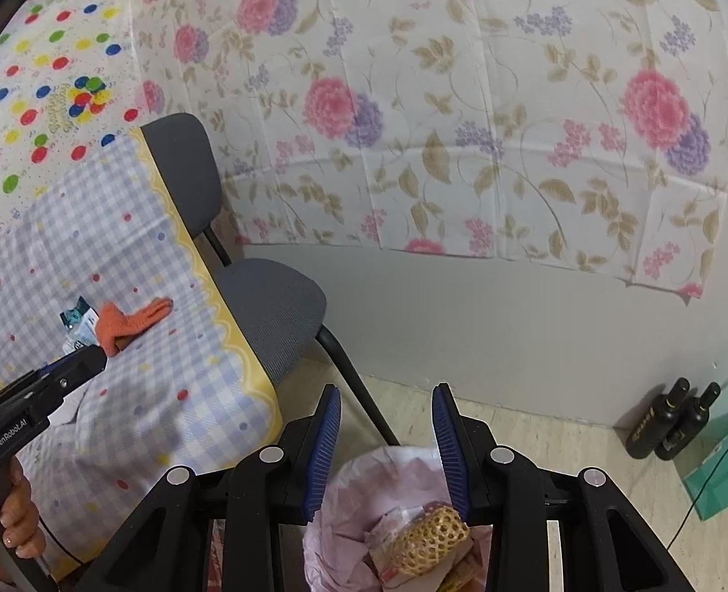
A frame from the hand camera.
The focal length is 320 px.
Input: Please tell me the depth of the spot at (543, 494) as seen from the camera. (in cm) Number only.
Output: 5.5
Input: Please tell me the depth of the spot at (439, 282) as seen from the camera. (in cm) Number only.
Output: 58.4
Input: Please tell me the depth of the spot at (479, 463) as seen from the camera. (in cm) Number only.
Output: 7.2
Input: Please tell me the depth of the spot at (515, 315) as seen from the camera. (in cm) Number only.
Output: 53.9
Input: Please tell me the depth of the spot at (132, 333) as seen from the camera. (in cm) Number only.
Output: 43.3
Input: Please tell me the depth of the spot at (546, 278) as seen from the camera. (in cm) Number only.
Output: 46.6
